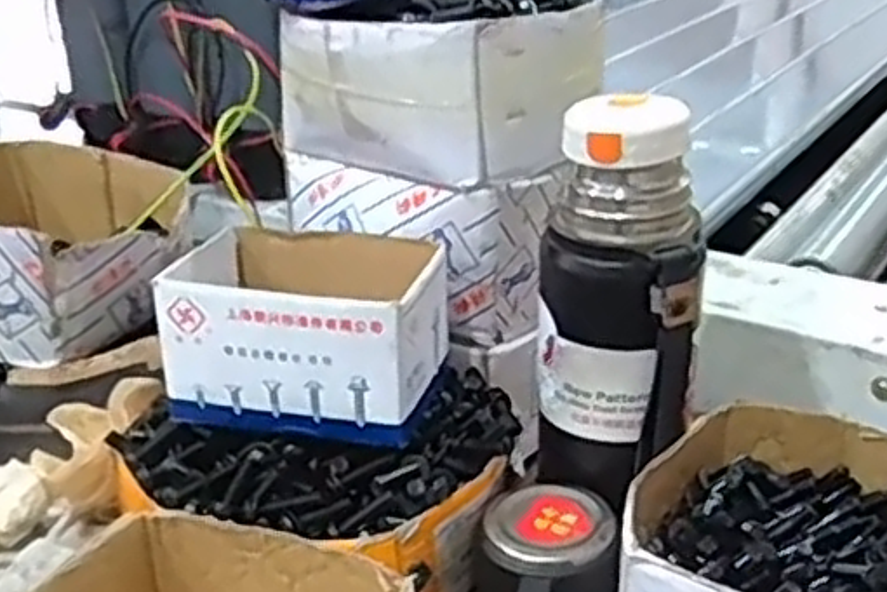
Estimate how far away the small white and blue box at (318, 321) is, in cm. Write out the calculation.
Endpoints: (158, 332), (449, 332)
Real size ≈ 13.9 cm
Size in pixels = 449 - 158 = 291 px
Focal length ≈ 1070 px
Distance from the camera = focal length · real size / size in pixels = 1070 · 13.9 / 291 = 51.1 cm
